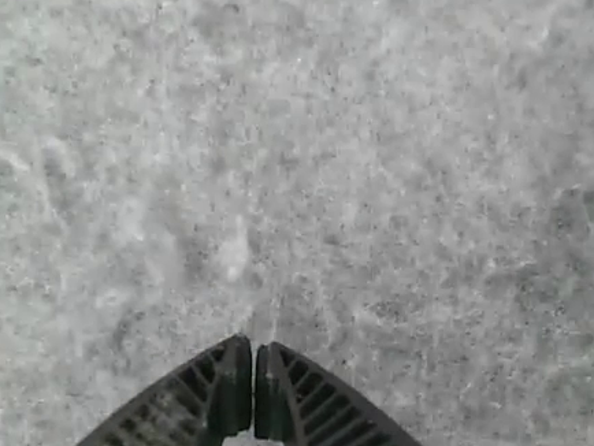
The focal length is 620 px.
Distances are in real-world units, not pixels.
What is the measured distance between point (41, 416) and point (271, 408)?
0.183 ft

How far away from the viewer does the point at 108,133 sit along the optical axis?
15.0 cm

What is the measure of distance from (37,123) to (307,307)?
0.077 metres

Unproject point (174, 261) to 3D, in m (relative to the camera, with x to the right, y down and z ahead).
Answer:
(-0.029, 0.009, 0.144)

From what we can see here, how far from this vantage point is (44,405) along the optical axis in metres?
0.136

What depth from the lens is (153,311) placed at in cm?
14.1

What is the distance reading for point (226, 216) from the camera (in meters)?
0.147

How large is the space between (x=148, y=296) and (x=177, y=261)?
1.0cm

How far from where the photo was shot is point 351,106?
0.504ft

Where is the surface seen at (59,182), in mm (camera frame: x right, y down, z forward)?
(-56, -9, 147)

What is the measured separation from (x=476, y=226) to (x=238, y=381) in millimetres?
70

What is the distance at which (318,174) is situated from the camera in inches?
5.89

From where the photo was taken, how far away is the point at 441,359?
0.142 metres

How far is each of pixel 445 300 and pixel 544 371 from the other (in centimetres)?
2.8

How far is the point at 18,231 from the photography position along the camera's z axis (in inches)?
5.67

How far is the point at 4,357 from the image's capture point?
13.8cm

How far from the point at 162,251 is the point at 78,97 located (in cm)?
4.3

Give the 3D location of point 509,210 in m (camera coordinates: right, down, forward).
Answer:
(0.052, -0.003, 0.150)
